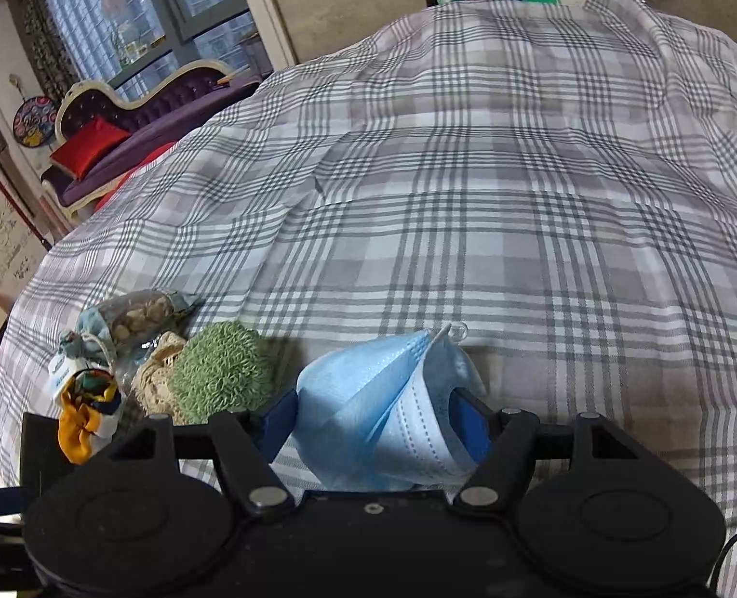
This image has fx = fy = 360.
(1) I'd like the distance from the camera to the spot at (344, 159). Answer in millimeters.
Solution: 369 millimeters.
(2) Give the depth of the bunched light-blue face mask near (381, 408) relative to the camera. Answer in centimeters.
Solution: 11.3 centimeters.
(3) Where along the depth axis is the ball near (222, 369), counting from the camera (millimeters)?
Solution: 170 millimeters.
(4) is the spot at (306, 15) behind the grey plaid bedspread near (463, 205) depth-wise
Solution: Yes.
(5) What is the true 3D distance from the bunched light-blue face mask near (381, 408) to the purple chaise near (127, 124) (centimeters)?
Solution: 230.2 centimeters.
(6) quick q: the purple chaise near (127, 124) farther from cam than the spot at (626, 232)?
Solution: Yes.
